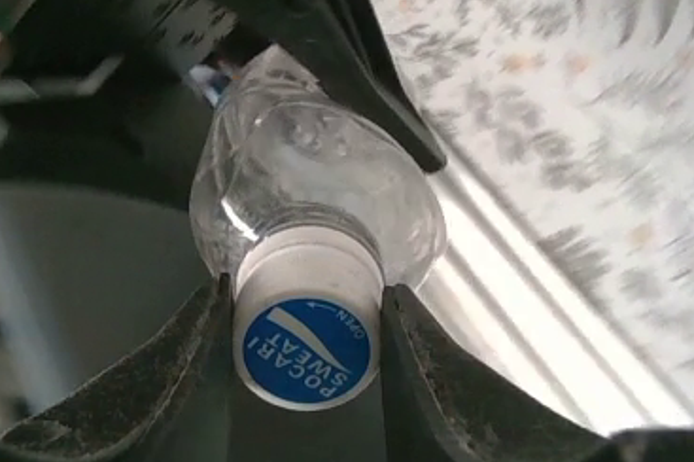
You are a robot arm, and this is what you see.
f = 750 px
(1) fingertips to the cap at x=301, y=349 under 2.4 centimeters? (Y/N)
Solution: N
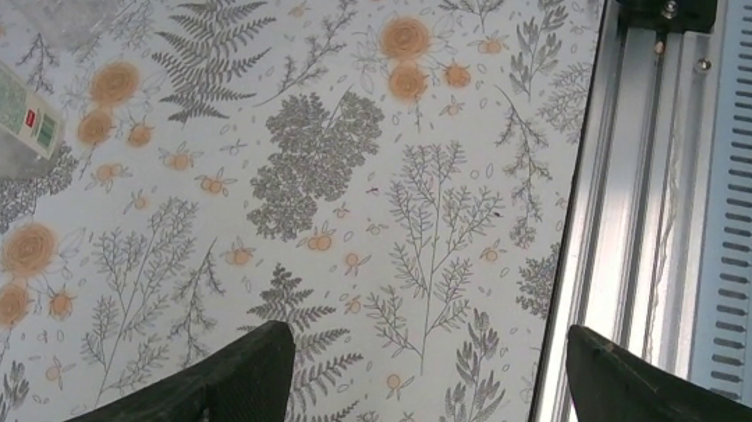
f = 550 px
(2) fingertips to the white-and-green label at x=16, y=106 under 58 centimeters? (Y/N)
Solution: Y
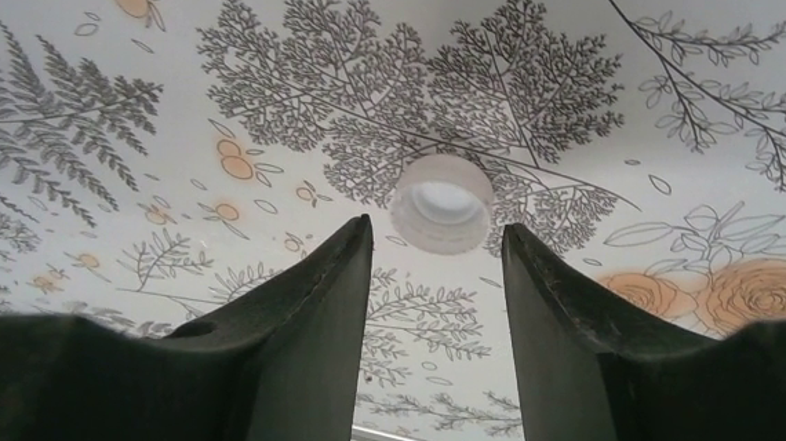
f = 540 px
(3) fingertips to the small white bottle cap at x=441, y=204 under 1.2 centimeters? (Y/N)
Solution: N
